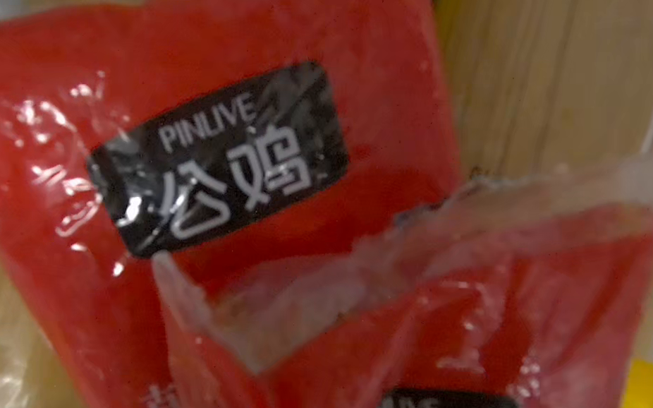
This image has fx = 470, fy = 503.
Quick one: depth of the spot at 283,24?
7.6cm
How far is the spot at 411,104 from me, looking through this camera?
8.8cm
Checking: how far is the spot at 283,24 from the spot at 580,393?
7.3cm
